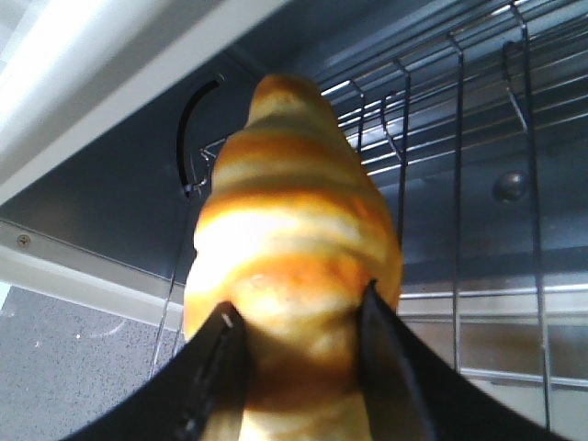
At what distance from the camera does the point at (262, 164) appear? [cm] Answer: Looks like 11.5 cm.
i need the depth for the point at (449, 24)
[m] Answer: About 0.267 m from the camera.
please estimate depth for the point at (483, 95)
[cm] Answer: 24.1 cm, roughly.
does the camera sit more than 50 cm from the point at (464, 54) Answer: no
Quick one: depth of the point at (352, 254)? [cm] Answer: 10.8 cm, roughly.
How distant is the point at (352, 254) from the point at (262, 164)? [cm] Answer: About 3.2 cm apart.
